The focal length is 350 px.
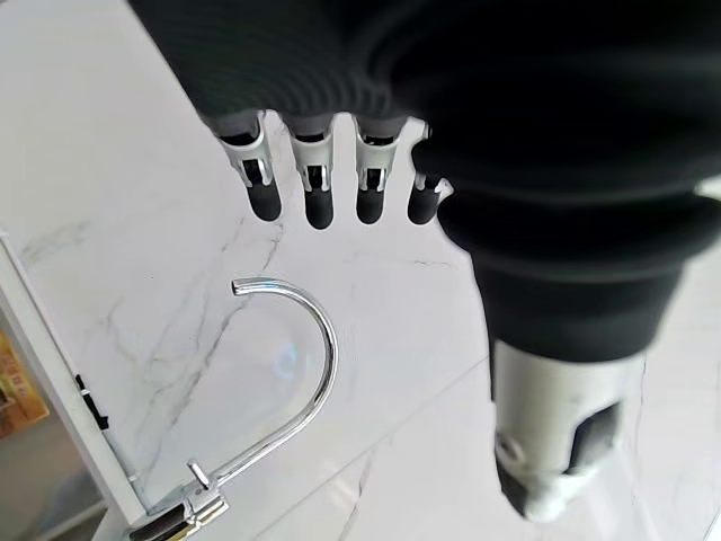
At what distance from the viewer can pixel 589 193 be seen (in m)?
0.046

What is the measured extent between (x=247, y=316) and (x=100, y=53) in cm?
43.7

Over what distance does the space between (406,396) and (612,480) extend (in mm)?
555

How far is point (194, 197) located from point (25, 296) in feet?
0.802

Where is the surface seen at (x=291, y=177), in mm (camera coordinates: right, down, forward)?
(-124, -192, 580)

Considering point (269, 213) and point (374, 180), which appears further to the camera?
point (269, 213)

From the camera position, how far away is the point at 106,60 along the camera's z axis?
1.645 ft

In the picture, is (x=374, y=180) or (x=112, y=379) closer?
(x=374, y=180)

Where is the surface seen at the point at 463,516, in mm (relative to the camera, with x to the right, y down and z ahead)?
(183, 418, 645)

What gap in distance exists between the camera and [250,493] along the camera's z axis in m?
0.519

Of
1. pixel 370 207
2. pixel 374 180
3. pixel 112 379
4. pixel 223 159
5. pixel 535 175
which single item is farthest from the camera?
pixel 223 159

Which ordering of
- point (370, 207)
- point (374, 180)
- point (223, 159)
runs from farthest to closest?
point (223, 159) → point (370, 207) → point (374, 180)

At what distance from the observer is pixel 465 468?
2.141 ft

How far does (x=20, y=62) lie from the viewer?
1.515 feet

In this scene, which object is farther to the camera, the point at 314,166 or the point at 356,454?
the point at 356,454

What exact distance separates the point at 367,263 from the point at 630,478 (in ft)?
2.598

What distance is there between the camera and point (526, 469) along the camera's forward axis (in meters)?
0.068

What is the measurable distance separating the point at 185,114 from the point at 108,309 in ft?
1.022

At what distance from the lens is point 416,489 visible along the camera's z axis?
0.615 meters

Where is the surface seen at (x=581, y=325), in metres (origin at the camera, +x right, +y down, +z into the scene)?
(0.032, 0.005, 0.050)

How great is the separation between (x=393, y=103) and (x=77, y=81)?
646mm

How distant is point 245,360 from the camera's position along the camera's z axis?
1.718 feet

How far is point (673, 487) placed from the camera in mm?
834
